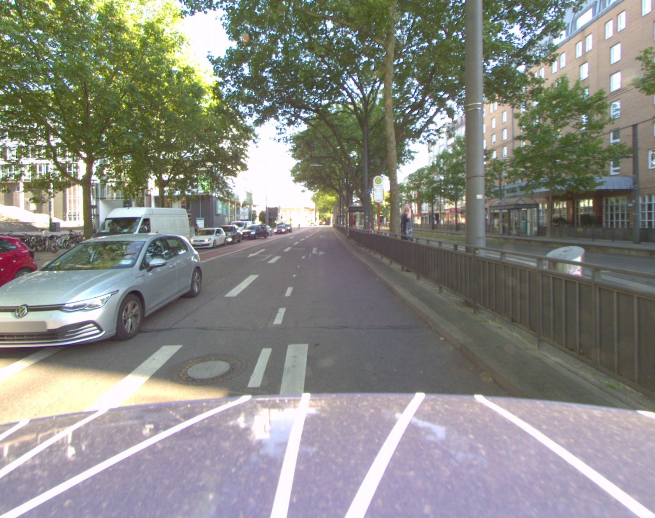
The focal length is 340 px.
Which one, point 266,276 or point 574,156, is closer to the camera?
point 266,276

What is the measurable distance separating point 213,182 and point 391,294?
3595 centimetres

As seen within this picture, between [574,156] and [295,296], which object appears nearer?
[295,296]

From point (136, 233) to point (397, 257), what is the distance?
34.2 feet

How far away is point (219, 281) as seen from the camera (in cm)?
1007

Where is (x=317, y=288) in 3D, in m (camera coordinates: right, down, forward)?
(-0.31, 0.74, 8.62)

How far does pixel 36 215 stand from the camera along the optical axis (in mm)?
54399

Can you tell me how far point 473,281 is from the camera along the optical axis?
16.8 feet

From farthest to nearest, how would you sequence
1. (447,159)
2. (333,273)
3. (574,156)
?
(447,159) > (574,156) > (333,273)

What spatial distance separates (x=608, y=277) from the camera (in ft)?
34.8

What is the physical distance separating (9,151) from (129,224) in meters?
15.1

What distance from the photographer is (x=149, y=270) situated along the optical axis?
5.16 meters

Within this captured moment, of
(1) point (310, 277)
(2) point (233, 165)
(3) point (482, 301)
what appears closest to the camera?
(3) point (482, 301)

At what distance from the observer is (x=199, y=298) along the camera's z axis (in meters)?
7.63

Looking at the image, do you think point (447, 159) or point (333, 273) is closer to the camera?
point (333, 273)

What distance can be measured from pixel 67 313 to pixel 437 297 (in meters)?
5.96

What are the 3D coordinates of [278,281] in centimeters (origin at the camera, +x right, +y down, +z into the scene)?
(-147, 62, 982)

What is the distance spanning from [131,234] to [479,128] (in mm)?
13116

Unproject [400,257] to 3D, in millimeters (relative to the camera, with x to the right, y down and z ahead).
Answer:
(1944, -67, 9469)

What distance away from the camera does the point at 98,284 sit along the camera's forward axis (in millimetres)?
4547

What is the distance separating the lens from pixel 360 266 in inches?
485

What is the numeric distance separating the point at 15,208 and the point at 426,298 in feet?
250

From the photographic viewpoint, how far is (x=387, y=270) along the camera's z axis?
409 inches
